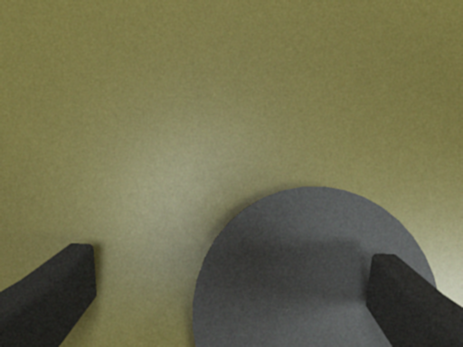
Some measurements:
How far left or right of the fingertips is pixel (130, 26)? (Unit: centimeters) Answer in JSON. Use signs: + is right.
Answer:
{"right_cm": -4.1}
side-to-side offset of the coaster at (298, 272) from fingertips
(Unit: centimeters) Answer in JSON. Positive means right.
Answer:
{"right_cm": 2.4}
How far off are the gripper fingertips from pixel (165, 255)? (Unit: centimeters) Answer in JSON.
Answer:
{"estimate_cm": 2.6}
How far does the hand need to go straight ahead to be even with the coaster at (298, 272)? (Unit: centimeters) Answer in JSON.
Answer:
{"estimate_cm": 0.6}
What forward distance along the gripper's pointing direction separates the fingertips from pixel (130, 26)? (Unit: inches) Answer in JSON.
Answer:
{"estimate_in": 1.5}
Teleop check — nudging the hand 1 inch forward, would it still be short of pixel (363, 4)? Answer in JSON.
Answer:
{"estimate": true}
